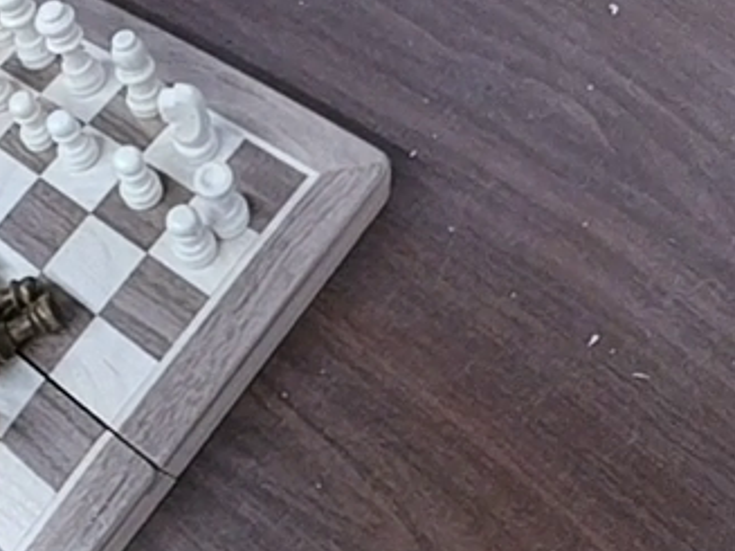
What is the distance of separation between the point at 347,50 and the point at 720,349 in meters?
0.208

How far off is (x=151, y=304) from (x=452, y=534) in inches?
5.35

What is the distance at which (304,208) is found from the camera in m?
0.281

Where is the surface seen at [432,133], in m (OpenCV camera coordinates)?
(0.028, -0.060, 0.323)

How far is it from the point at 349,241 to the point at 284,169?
0.037 m

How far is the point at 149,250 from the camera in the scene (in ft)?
0.899

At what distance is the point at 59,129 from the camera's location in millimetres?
266

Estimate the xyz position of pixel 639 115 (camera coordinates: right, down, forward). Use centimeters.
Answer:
(12.4, -7.2, 32.8)

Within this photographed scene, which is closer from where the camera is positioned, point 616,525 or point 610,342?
point 616,525

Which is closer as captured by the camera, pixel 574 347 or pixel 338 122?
pixel 574 347

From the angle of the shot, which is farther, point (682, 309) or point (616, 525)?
point (682, 309)

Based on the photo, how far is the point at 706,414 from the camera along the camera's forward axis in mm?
278

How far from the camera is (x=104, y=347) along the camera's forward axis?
0.259 m

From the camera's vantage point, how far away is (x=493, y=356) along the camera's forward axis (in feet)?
0.938

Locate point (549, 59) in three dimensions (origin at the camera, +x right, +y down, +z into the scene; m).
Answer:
(0.085, -0.100, 0.339)

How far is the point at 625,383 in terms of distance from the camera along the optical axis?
0.927 feet

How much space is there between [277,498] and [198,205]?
4.31 inches

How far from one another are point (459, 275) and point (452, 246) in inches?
0.50

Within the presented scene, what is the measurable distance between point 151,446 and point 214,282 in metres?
0.063

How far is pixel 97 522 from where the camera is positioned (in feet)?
0.775

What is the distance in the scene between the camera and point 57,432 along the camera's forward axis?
0.813ft
